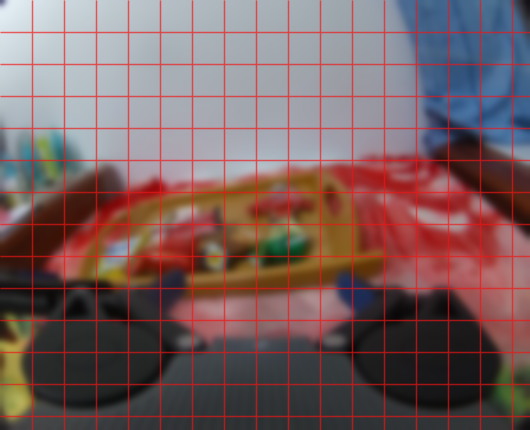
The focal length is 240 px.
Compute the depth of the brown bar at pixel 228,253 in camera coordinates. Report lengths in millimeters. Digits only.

246

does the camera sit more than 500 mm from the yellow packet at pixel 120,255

no

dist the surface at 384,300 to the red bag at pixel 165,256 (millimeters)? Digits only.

217

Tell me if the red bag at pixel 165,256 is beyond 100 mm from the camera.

yes

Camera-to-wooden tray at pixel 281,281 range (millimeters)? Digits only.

210

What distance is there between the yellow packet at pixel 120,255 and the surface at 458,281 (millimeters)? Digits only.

388

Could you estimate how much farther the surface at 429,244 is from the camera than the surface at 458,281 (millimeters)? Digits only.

55

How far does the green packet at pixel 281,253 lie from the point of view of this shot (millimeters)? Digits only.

231

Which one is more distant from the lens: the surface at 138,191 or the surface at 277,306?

surface at 138,191

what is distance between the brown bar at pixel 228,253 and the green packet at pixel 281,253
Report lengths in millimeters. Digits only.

54

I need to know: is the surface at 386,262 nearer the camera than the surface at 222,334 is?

no

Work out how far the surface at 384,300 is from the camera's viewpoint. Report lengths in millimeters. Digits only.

76

